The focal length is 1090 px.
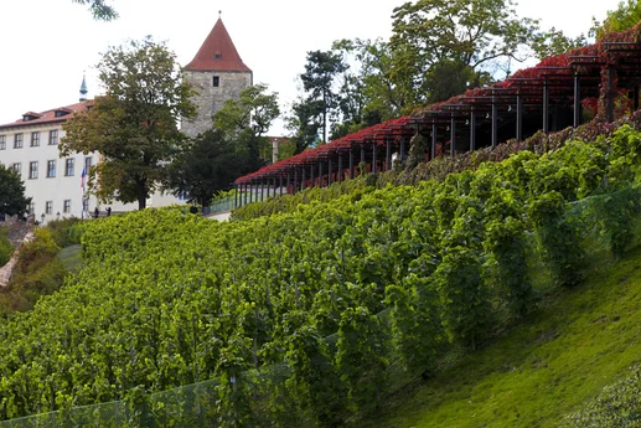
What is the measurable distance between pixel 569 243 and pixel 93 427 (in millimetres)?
7461

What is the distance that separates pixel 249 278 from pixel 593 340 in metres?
10.7

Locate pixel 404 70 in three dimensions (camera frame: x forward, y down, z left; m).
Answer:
(58.12, -7.69, -4.51)

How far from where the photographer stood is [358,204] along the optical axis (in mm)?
27305

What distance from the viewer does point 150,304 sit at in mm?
24790

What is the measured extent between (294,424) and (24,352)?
35.1ft

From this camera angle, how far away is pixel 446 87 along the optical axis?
53330 mm

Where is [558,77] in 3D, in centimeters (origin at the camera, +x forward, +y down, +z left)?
(2901, -365, -636)

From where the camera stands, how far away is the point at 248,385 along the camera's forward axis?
1504 cm

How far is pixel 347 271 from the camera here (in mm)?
18705

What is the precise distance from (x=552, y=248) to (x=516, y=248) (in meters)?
0.56

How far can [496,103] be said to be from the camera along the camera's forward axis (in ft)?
103

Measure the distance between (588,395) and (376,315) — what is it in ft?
14.5

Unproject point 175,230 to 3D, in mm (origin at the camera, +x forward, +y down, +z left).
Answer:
(43079, 637, 5738)

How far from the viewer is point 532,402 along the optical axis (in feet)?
39.4

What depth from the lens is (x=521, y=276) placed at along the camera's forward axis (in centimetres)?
1505

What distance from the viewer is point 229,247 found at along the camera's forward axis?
1252 inches

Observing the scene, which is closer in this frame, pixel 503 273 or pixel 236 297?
pixel 503 273

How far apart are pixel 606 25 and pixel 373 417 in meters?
37.5
